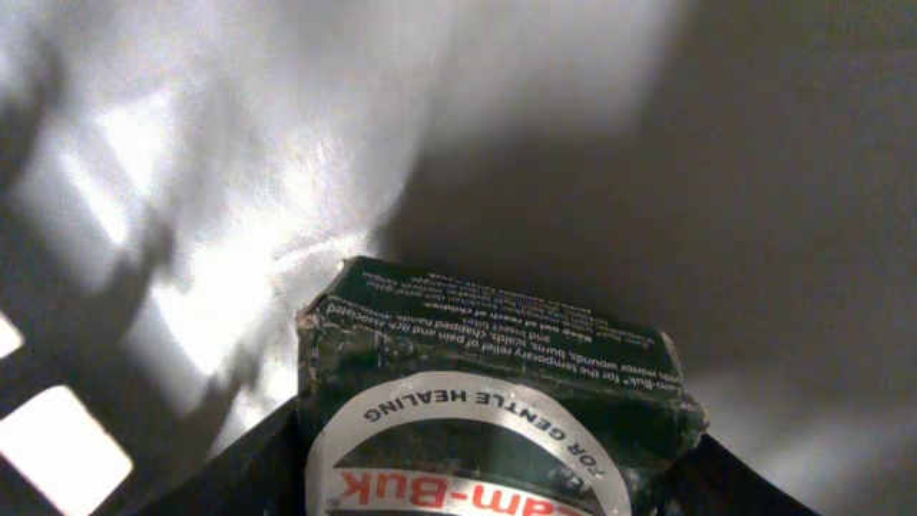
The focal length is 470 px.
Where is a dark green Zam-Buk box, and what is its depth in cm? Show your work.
Location: (497, 403)
Opposite edges: (300, 386), (681, 386)
Apparent size = 681 - 300 = 381 px
Physical size ~ 5.7 cm
Distance from the camera = focal length * physical size / apparent size = 470 * 5.7 / 381 = 7.0 cm
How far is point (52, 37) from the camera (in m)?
0.085
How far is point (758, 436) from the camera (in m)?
0.110
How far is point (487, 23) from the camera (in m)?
0.080
